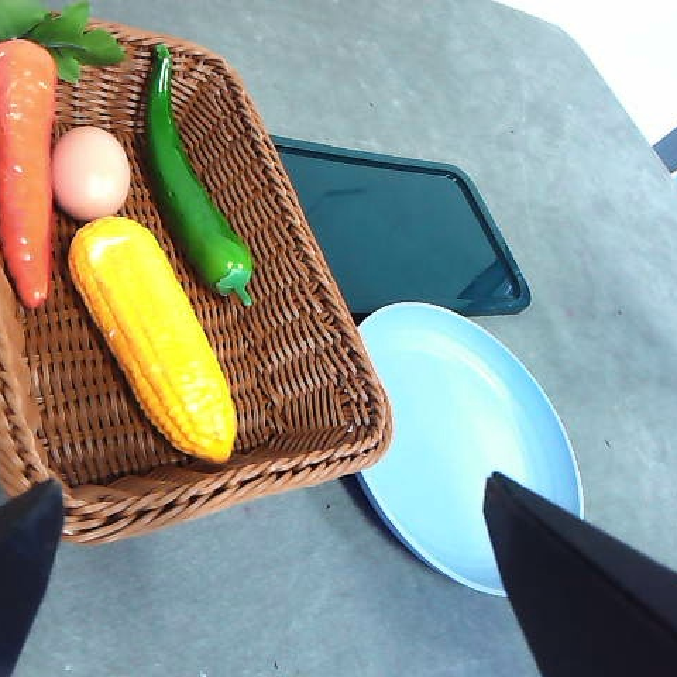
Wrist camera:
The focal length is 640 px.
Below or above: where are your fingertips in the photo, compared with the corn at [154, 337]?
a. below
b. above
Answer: a.
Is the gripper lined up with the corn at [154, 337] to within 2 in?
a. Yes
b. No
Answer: b.
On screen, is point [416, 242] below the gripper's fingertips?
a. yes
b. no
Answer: b.
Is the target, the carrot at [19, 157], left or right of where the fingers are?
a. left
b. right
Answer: a.
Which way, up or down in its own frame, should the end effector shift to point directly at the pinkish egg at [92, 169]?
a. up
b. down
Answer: a.
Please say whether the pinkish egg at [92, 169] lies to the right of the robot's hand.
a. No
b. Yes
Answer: a.
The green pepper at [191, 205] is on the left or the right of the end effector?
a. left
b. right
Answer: a.
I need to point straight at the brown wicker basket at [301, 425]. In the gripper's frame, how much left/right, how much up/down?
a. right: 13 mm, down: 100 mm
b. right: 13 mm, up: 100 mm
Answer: a.
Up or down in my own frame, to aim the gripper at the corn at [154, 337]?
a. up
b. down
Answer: b.
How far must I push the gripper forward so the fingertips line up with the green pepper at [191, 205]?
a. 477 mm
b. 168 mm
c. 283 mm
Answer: c.
